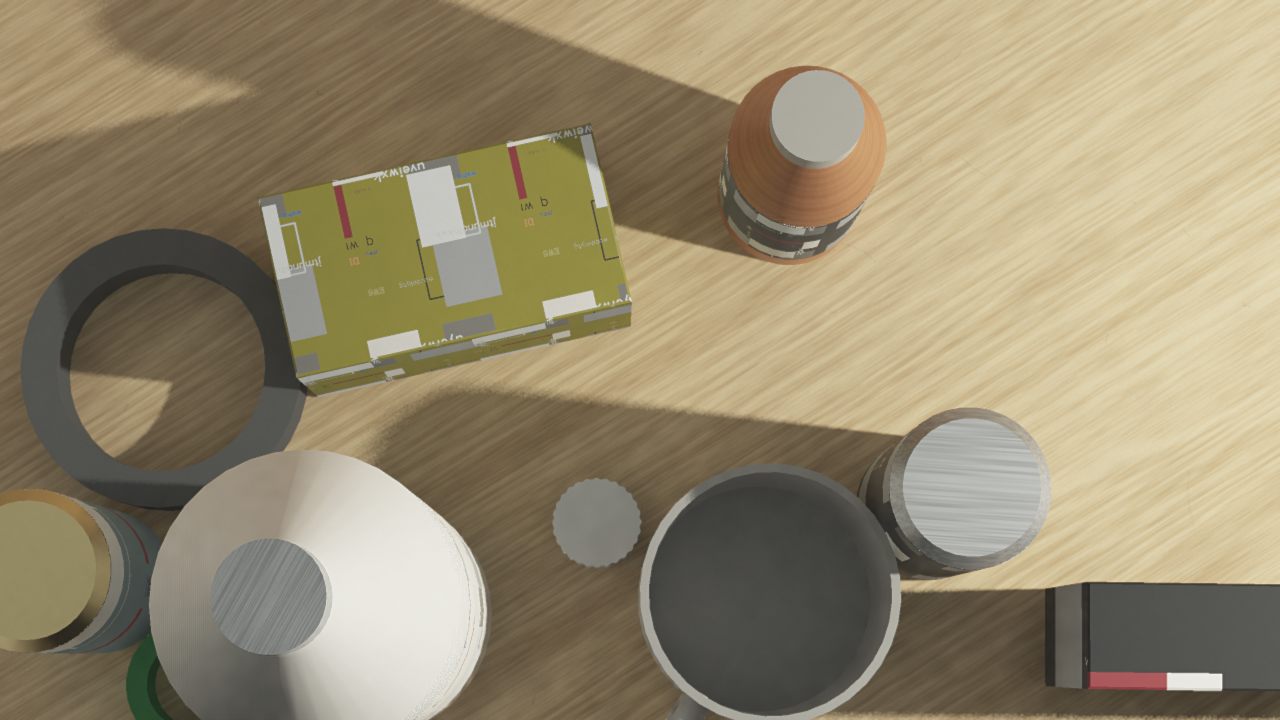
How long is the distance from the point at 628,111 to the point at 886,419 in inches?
5.97

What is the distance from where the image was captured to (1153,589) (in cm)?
93.0

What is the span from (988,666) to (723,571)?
4.11 inches

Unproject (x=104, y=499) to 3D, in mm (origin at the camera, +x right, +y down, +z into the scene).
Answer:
(-199, 52, 1024)

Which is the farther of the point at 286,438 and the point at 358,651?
the point at 286,438

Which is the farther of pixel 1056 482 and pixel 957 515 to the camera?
pixel 1056 482

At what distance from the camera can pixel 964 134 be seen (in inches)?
41.01

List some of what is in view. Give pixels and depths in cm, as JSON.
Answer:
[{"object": "can", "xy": [72, 575], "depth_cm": 88.7}]

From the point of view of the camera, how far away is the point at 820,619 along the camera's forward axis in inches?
40.05

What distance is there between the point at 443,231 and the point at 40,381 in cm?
16.5

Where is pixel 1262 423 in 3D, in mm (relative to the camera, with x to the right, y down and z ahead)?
(233, 24, 1031)

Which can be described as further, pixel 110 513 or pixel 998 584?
pixel 998 584

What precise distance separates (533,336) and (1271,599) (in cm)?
27.5

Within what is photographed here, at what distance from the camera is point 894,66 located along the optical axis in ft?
3.426

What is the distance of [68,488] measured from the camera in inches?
40.31

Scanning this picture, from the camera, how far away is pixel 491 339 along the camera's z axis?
3.195 ft

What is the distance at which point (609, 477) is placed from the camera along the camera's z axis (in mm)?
1026

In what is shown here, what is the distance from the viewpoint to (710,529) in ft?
3.348
